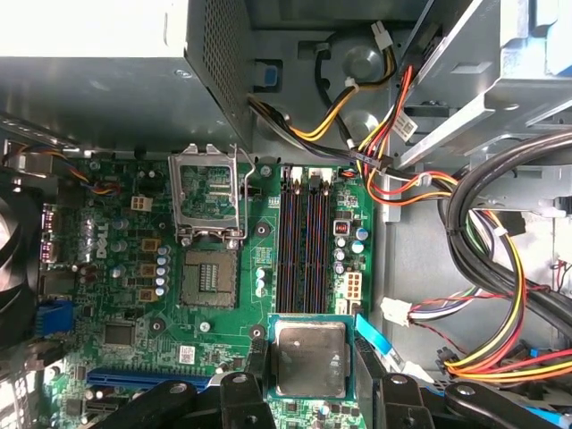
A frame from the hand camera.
Seen from the camera, the cpu at (308, 358) lies at a depth of 15 centimeters.
Relative to the camera, the green motherboard at (134, 296) sits at a depth of 26 centimeters.
Of the surface at (528, 170) and the socket at (209, 278), the camera is closer to the surface at (528, 170).
The surface at (193, 307) has a depth from the camera of 26 centimeters.
Straight-line distance, the surface at (495, 125) to the green motherboard at (134, 296): 25 centimeters.
